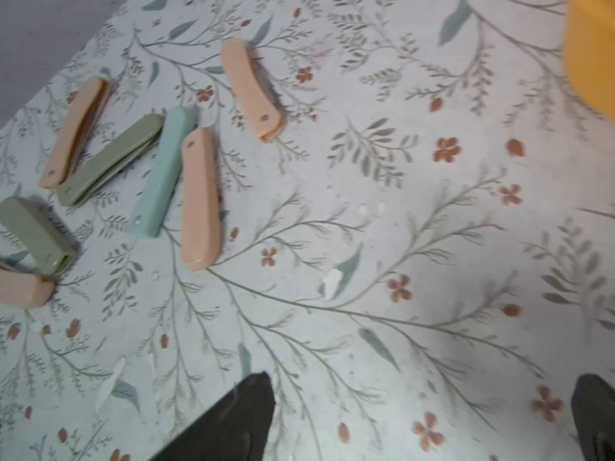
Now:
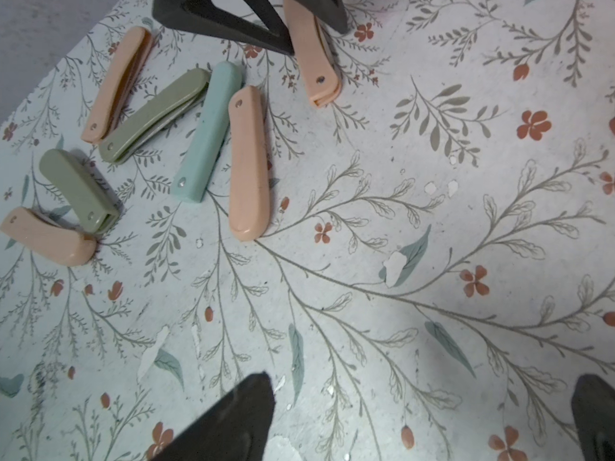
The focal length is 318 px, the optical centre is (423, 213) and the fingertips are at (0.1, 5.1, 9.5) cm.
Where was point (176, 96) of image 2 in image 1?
[133, 139]
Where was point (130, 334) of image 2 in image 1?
[88, 369]
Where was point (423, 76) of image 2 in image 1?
[355, 112]
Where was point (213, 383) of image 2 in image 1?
[168, 406]
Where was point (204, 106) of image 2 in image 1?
[159, 148]
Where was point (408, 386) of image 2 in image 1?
[344, 387]
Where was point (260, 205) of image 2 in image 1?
[211, 236]
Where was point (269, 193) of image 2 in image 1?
[220, 224]
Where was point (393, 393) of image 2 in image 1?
[330, 395]
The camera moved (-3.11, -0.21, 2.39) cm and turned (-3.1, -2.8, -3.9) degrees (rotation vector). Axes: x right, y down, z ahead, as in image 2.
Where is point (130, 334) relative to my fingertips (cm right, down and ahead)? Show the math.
Match in image 1: (88, 369)
Lens distortion: small, but non-square pixels can throw off triangulation
Depth ≈ 19.5 cm
Right of the camera ≈ -18.0 cm
Down from the camera ≈ 7.0 cm
From the fingertips = (right, down, depth) − fingertips = (-18.0, 7.0, 19.5) − (0.1, 5.1, 9.5) = (-18.1, 1.9, 10.0) cm
Between the fingers? no
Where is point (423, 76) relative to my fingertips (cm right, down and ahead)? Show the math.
Match in image 1: (355, 112)
Lens distortion: small
Corrected for the turn = (355, 112) rotated by (3.1, 2.8, 3.9) degrees = (378, 90)
Parallax in x = 378 − 423 = -45 px
Pixels from centre = 378 − 423 = -45 px
Depth = (focal length × move right − pixels from centre × move ahead) ÷ parallax = (318 × (-3.11) − (-45) × 2.39) ÷ (-45) = (-988.98 − (-107.55)) ÷ (-45) = -881.43 ÷ (-45) = 19.6 cm
Right of the camera ≈ 0.0 cm
Down from the camera ≈ -7.9 cm
From the fingertips = (right, down, depth) − fingertips = (0.0, -7.9, 19.6) − (0.1, 5.1, 9.5) = (-0.1, -13.0, 10.1) cm
Between the fingers? no
